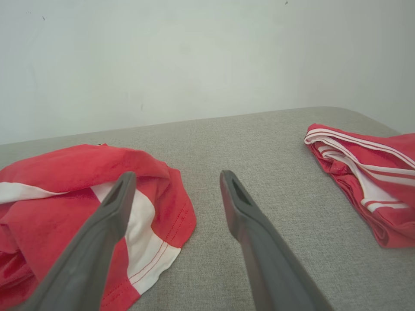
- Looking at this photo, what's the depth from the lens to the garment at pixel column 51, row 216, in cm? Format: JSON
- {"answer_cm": 14.1}
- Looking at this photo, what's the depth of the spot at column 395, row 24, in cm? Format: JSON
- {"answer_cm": 56.8}
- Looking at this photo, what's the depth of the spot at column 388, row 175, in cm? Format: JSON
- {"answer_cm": 20.7}
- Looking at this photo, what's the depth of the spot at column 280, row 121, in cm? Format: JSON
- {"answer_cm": 41.1}
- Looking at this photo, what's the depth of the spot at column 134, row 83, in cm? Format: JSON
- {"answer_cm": 56.9}
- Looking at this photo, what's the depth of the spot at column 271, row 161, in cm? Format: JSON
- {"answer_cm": 28.5}
